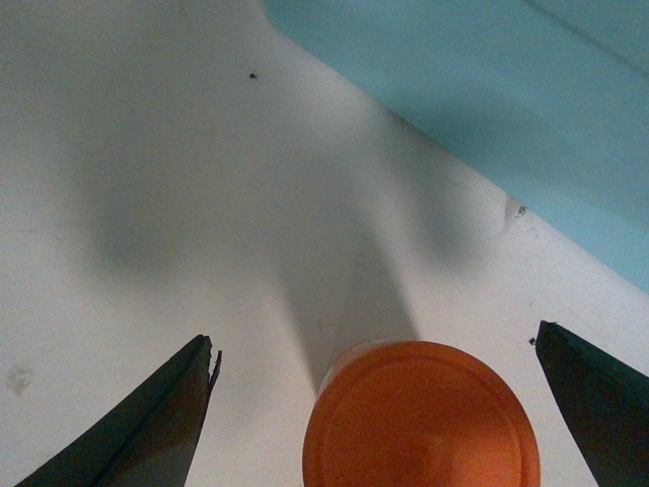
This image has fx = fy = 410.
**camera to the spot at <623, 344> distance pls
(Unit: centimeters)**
15.9 cm.

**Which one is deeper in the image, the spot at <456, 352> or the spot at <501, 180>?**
The spot at <501, 180>.

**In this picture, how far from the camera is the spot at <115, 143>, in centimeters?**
16.5 cm.

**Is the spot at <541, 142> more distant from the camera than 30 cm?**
No.

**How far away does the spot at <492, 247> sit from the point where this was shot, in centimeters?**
16.6 cm.

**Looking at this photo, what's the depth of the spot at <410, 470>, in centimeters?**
7.8 cm.

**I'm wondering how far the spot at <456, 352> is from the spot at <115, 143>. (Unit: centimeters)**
15.4 cm.

